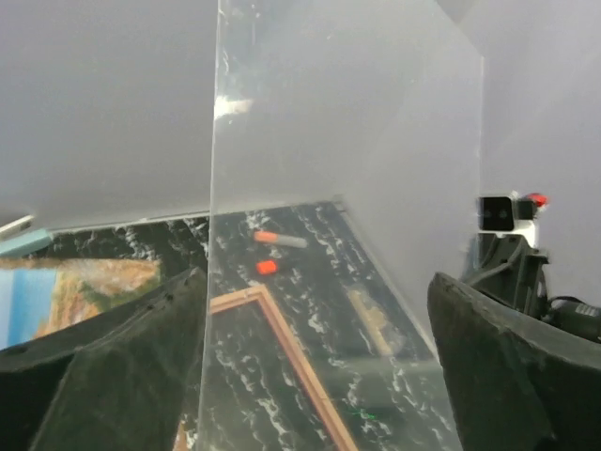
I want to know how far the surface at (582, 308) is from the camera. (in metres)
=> 0.40 metres
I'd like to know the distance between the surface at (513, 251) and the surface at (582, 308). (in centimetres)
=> 10 centimetres
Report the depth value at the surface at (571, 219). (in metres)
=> 0.66 metres
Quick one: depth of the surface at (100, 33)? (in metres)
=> 0.50 metres
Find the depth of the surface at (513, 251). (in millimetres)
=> 390 millimetres
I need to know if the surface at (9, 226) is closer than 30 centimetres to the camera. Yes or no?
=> no
